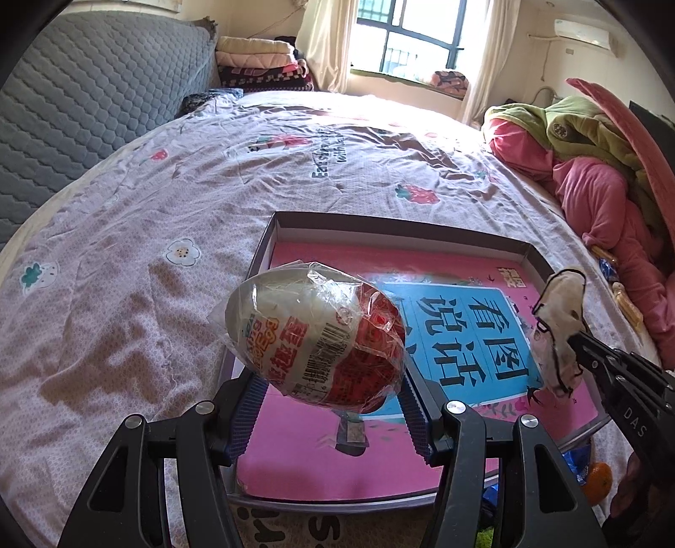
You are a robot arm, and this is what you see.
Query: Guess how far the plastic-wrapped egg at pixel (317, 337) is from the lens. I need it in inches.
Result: 3.1 inches
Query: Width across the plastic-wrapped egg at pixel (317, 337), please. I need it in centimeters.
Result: 6.6 centimeters
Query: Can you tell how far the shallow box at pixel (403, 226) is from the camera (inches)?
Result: 9.7 inches
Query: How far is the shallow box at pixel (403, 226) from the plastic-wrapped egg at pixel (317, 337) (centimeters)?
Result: 20.1 centimeters
